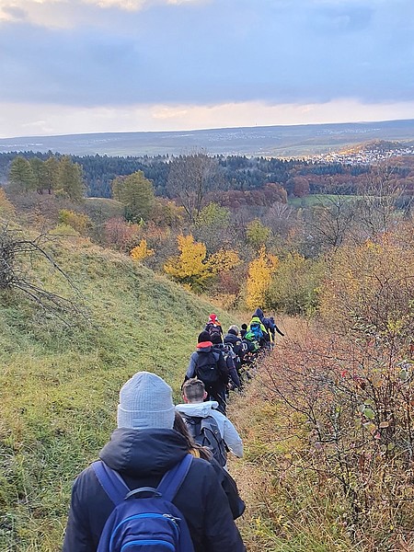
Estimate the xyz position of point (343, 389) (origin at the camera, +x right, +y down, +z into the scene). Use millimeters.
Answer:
(1389, 1155, 4723)

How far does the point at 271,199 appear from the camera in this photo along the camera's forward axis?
3125 inches

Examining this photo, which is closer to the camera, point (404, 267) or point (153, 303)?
point (404, 267)

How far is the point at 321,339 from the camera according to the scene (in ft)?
31.0

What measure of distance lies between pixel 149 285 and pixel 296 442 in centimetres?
1209

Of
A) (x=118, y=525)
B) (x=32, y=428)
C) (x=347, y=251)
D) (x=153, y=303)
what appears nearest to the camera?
(x=118, y=525)

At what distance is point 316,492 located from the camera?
427cm

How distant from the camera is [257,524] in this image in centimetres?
420

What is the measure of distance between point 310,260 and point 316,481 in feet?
86.5

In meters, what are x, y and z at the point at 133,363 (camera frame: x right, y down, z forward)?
(-1.61, 1.93, 10.21)

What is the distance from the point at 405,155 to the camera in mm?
67812

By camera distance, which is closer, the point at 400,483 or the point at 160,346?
the point at 400,483

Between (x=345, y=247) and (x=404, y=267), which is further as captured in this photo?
(x=345, y=247)

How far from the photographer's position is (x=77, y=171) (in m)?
64.0

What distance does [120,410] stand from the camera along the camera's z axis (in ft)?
6.95

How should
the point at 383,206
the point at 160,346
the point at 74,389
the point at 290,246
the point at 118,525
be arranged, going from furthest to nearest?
the point at 290,246, the point at 383,206, the point at 160,346, the point at 74,389, the point at 118,525

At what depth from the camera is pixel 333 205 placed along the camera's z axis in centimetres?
3669

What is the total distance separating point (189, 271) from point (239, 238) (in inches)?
693

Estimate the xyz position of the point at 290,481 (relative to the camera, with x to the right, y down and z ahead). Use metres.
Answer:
(0.83, 2.05, 4.62)

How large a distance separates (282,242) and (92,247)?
2827 cm

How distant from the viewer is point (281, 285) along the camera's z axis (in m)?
27.4

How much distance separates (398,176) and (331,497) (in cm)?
3279

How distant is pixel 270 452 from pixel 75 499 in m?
4.23
